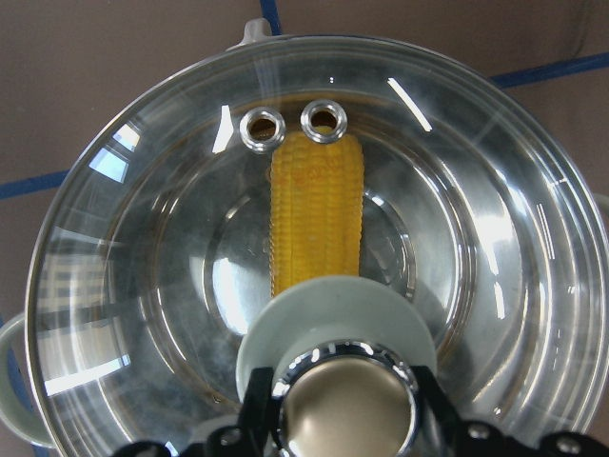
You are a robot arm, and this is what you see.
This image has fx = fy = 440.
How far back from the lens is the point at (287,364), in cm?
13.5 cm

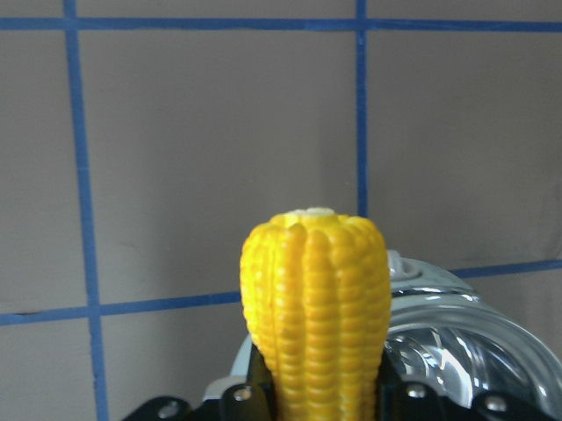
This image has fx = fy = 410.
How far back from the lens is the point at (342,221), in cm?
13.1 cm

